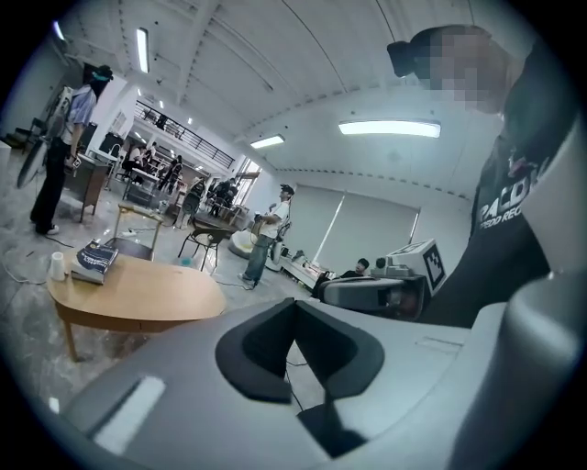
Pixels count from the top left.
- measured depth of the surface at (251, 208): 5.31m.
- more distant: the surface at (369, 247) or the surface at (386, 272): The surface at (369, 247).
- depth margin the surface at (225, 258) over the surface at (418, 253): 2.44m.
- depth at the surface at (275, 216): 1.84m.
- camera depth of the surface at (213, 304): 0.70m.
